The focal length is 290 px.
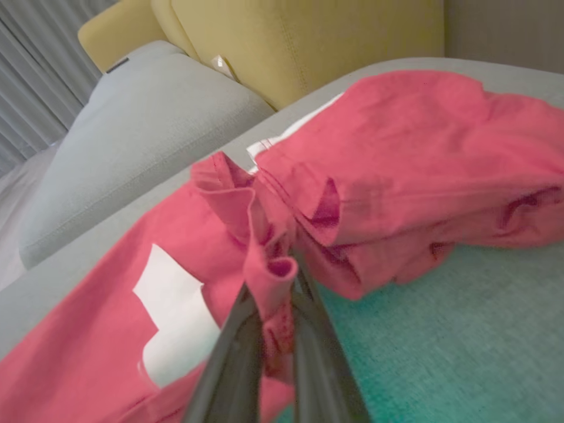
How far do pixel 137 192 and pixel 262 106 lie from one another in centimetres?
27.9

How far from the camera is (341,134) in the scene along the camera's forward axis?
0.602 ft

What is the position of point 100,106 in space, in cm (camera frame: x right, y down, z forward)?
(-57.6, -33.4, 92.0)

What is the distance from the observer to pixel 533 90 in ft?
0.788

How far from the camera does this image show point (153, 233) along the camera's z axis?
13.8 centimetres

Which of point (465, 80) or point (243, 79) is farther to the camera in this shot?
point (243, 79)

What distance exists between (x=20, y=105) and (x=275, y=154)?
3.890 metres

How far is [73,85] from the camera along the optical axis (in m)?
2.972

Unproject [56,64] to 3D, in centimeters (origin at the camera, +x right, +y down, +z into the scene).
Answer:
(-222.4, -145.4, 283.5)

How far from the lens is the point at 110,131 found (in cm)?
64.8

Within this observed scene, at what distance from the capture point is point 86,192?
1.665ft

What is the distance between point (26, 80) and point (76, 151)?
3.176 meters

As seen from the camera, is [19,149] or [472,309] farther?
[19,149]

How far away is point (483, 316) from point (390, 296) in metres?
0.038

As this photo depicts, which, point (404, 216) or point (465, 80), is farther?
point (465, 80)

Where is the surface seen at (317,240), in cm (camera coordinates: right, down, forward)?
(1.5, 1.3, 12.6)

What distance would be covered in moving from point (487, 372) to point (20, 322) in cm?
32.7

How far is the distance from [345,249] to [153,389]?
0.089 meters

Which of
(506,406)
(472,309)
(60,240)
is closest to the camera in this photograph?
(506,406)

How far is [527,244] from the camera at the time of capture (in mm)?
126

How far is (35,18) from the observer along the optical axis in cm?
261.5

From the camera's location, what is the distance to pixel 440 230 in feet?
0.400

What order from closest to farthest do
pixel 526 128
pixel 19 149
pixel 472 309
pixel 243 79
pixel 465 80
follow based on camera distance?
pixel 472 309
pixel 526 128
pixel 465 80
pixel 243 79
pixel 19 149
